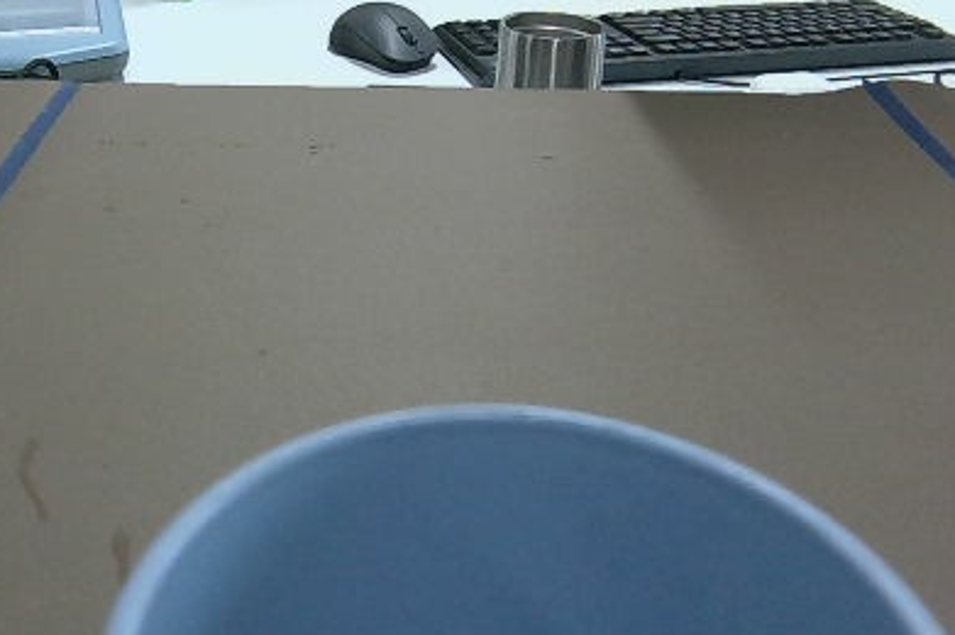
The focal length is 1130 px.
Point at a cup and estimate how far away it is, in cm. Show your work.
Position in the image: (553, 52)
Edges: (499, 51), (602, 51)
Size in the image = 602 − 499 = 103 px
Real size ≈ 5.4 cm
Depth = focal length × real size ÷ size in the image = 1130 × 5.4 ÷ 103 = 59.2 cm
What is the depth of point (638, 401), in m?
0.33
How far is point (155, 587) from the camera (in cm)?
13.8
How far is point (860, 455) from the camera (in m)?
0.31
